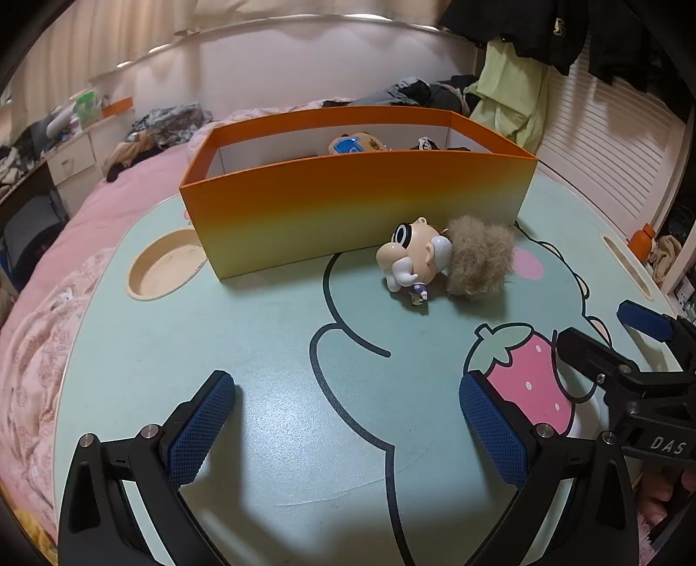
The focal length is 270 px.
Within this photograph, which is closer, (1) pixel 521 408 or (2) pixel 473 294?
(1) pixel 521 408

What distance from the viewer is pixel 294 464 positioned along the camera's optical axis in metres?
0.088

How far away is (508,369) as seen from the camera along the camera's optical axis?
11.4 cm

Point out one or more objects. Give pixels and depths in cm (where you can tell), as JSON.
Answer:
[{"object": "cartoon-printed lap table", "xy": [270, 348], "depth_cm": 12.3}, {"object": "pink-quilted bed", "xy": [100, 209]}]

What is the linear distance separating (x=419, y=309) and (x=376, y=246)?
0.055 m

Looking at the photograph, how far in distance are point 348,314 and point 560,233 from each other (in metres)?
0.238

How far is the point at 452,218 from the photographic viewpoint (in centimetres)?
16.8

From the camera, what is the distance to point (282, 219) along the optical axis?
13.5cm

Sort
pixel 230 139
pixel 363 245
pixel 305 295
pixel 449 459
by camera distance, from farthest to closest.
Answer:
1. pixel 230 139
2. pixel 363 245
3. pixel 305 295
4. pixel 449 459

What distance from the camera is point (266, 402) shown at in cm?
10.5

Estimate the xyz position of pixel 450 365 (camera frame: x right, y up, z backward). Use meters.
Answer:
(0.049, -0.033, -0.117)

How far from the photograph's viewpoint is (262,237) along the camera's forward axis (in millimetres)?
140

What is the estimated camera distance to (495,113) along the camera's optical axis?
0.762 meters

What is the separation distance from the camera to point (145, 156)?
2.836 ft

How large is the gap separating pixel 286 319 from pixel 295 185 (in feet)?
0.222

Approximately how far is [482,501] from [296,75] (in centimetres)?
146.7

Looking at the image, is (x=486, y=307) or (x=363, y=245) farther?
(x=363, y=245)

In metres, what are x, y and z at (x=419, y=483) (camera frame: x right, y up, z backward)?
(0.028, -0.072, -0.082)
